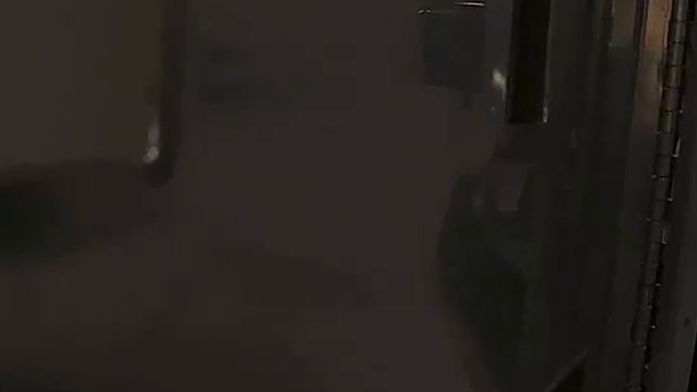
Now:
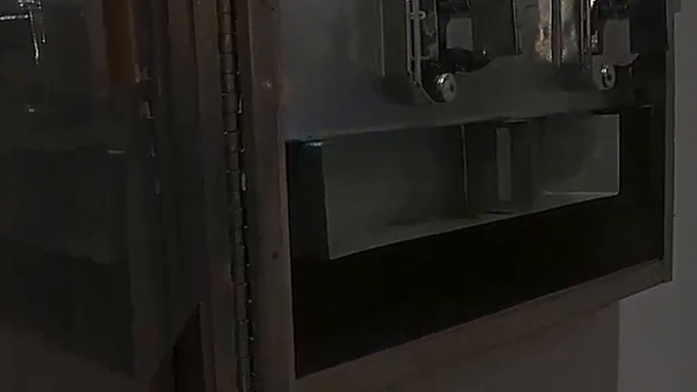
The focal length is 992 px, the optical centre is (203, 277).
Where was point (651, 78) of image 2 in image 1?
out of view
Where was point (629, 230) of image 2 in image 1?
out of view
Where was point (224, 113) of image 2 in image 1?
[657, 154]
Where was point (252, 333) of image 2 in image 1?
out of view
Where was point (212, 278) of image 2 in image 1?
[608, 337]
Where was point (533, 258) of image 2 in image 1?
out of view
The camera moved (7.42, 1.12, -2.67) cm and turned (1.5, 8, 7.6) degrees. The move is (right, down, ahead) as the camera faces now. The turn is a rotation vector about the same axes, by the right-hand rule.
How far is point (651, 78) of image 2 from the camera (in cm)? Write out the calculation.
Match in image 1: out of view, so can't triangulate
Estimated depth ≈ 48.6 cm
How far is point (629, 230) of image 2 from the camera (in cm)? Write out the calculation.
Match in image 1: out of view, so can't triangulate
Estimated depth ≈ 48.4 cm
